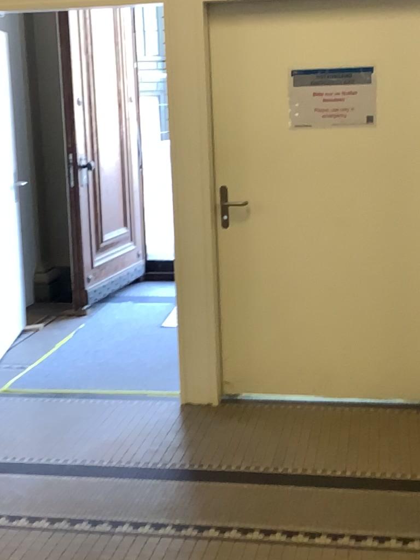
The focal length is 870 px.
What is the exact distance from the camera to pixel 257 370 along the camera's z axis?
4.49 metres

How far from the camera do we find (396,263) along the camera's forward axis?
423 centimetres

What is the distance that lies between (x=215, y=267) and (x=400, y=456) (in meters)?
1.31

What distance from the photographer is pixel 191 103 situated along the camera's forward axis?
13.6ft

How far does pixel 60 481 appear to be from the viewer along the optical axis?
3.58 meters

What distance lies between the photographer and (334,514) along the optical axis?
3.26 metres

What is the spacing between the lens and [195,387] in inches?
175

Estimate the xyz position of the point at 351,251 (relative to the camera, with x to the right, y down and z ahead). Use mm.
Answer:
(695, -140, 4262)

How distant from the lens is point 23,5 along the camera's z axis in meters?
4.23

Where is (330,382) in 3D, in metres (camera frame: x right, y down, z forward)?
(0.61, 0.52, 4.43)

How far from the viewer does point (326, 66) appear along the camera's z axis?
4095mm

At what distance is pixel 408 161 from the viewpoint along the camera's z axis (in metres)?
4.11

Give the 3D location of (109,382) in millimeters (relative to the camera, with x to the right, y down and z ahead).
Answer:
(-550, 559, 4855)
